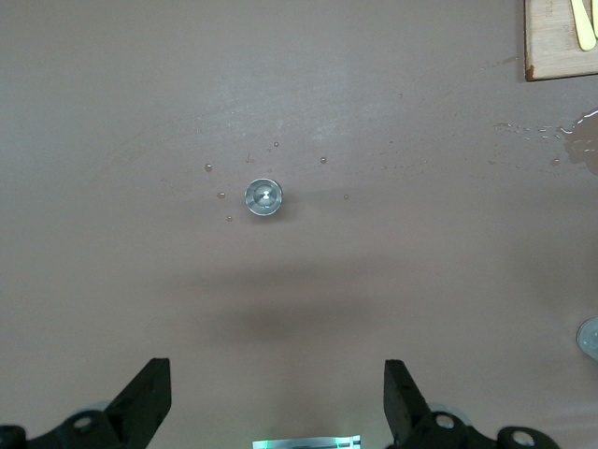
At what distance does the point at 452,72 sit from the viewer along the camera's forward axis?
1.832 feet

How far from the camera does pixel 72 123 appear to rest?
55.9 cm

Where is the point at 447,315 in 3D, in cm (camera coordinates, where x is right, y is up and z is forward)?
(25.0, -15.1, 62.3)

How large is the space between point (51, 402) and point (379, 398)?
1.904 ft

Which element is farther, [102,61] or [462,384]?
[462,384]

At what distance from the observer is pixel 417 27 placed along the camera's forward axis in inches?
21.53

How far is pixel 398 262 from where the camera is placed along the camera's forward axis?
23.86 inches

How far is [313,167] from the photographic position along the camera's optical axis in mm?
578

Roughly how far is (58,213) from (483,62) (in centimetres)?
71.5

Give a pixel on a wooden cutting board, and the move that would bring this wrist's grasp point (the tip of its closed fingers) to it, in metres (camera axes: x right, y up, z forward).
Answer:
(557, 46), offset (0.393, 0.335, 0.375)

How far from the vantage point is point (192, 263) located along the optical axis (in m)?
0.599

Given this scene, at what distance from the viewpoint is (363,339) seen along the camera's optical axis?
0.626 metres

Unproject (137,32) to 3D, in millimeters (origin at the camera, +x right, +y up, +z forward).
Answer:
(-248, 295, 540)

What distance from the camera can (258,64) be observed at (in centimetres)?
55.1

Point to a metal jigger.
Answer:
(263, 195)

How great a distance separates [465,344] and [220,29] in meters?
0.657

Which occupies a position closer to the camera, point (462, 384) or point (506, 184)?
point (506, 184)

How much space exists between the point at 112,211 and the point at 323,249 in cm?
34.8
